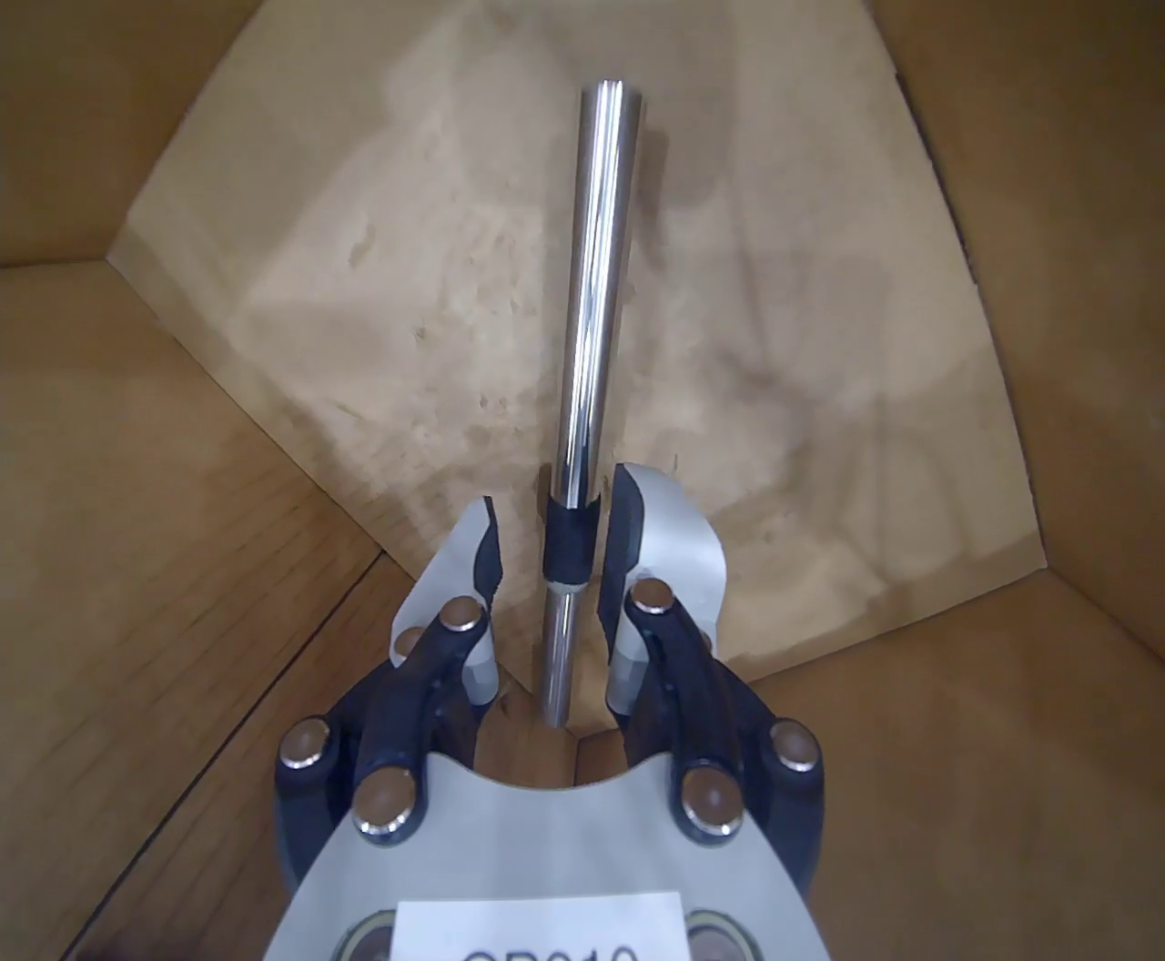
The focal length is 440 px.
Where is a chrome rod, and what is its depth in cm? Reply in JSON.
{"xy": [595, 274], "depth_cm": 11.1}
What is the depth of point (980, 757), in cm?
13.4
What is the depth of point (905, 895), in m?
0.12
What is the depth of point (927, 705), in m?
0.15
